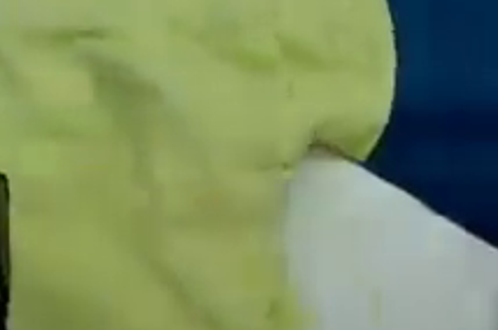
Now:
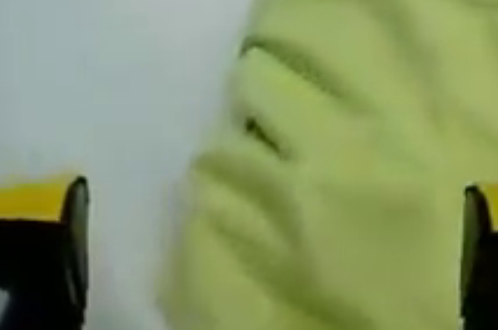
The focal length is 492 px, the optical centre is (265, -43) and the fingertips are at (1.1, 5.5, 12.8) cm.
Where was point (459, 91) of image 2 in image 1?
[44, 115]
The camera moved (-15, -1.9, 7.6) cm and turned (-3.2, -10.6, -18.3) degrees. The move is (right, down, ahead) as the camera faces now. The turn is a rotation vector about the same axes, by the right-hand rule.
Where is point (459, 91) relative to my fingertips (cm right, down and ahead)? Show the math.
In image 1: (44, 115)
Lens distortion: too large to triangulate
Estimated depth ≈ 17.4 cm
Right of the camera ≈ 7.5 cm
Down from the camera ≈ 5.2 cm
From the fingertips = (right, down, depth) − fingertips = (7.5, 5.2, 17.4) − (1.1, 5.5, 12.8) = (6.4, -0.3, 4.6) cm
If I closed now, would that point be between the fingertips? no
